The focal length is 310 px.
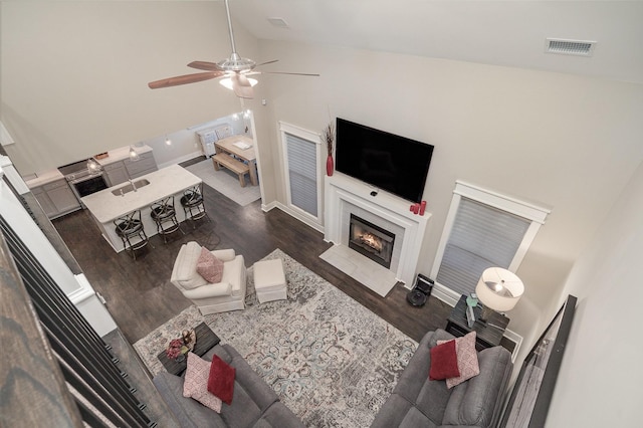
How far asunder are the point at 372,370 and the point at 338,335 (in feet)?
2.28

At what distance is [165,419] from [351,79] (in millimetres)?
4310

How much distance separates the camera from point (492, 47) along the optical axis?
3012 millimetres

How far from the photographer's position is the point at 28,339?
42 cm

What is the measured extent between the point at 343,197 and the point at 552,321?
3.36 meters

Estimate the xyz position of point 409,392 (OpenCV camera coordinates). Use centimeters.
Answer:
(100, 203, 359)

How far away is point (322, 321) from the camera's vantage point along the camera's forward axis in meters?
4.93

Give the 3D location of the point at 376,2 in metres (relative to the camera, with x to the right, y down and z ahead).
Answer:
(0.54, -2.10, 3.12)

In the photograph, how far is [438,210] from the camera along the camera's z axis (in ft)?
14.7

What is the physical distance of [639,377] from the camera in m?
1.05

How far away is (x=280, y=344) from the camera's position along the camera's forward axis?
4.63m

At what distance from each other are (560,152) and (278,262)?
4.06 meters

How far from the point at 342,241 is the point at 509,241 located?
302cm

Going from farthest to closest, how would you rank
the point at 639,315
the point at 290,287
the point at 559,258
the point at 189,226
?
the point at 189,226, the point at 290,287, the point at 559,258, the point at 639,315

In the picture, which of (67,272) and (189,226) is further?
(189,226)

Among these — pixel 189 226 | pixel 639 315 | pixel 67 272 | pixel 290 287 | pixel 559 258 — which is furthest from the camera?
pixel 189 226

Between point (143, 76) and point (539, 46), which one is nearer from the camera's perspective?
point (539, 46)

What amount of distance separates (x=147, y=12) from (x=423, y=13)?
11.8 feet

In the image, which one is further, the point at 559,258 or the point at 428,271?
the point at 428,271

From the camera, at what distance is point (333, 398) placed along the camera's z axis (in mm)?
4035

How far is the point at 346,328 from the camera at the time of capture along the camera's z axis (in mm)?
4836

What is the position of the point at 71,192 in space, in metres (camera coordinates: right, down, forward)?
(-5.91, -0.51, 7.45)

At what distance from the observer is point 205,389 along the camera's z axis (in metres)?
3.29
